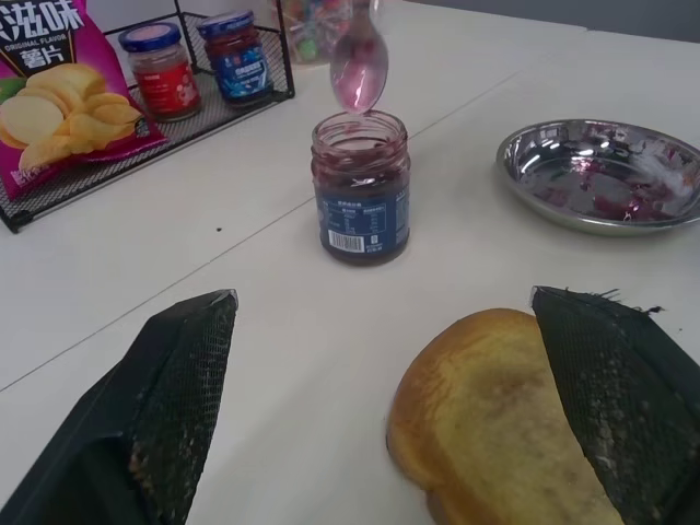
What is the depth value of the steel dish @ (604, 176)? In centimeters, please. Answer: 31.2 cm
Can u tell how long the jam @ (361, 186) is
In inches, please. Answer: 3.4 in
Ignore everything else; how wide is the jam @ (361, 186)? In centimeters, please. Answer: 5.4 cm
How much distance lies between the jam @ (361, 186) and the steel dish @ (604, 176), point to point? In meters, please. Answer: 0.197 m
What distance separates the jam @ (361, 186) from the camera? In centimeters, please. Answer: 23.1 cm
